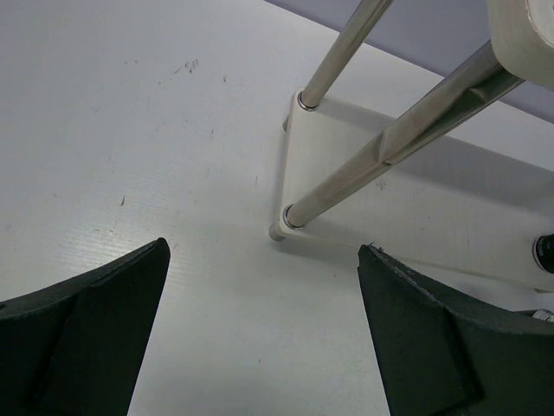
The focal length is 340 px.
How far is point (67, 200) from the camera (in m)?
0.372
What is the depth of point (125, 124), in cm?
41.7
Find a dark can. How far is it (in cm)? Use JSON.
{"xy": [543, 247], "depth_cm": 47.8}
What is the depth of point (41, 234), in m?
0.355
